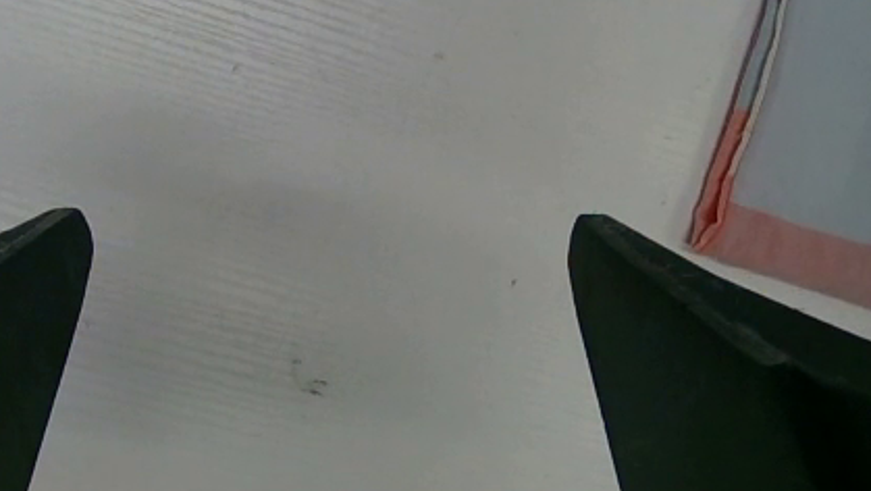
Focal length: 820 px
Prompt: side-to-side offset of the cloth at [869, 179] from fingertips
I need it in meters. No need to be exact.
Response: Approximately 0.23 m right.

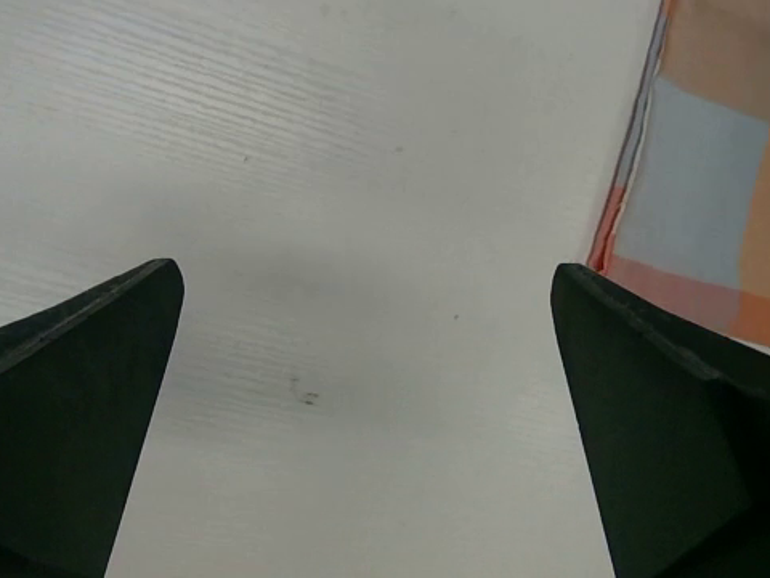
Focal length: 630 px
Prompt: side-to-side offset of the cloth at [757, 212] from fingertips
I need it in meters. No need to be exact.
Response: Approximately 0.23 m right.

